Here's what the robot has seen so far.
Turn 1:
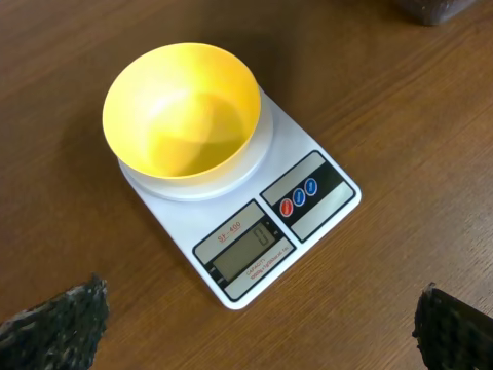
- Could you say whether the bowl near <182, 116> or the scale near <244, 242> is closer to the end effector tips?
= scale
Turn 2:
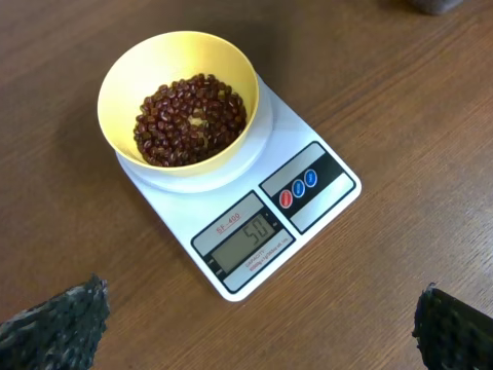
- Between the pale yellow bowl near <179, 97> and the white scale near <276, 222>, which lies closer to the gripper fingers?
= white scale
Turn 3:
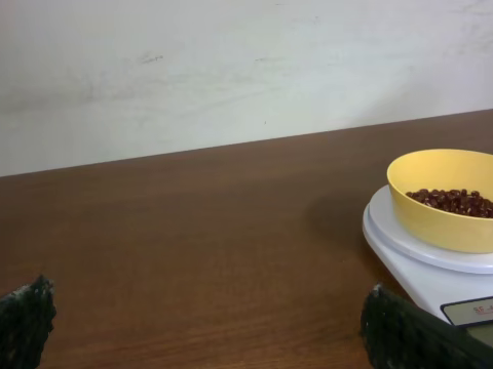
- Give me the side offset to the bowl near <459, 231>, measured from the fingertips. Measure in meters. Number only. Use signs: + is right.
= 0.194
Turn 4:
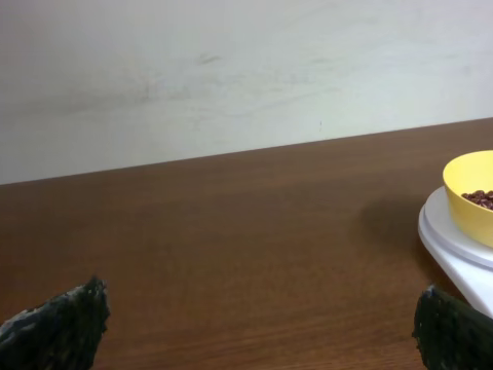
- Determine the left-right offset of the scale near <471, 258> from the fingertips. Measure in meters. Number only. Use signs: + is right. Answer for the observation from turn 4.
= 0.181
